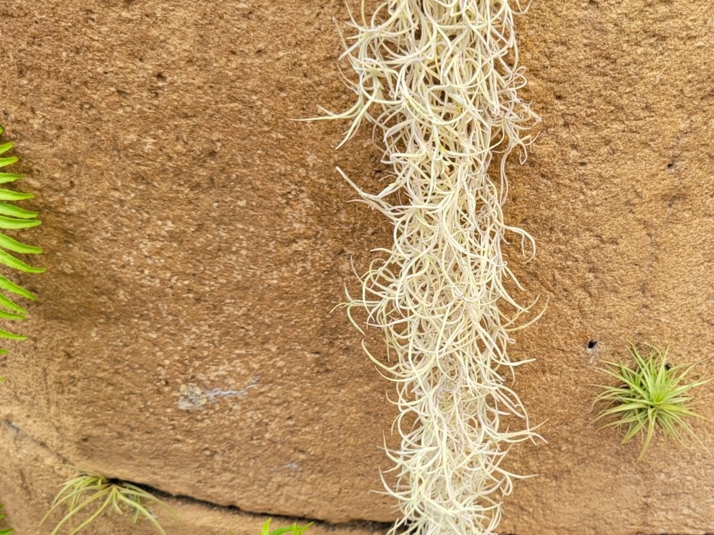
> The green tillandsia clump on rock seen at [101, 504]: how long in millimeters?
106
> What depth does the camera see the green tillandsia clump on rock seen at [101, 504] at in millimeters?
884
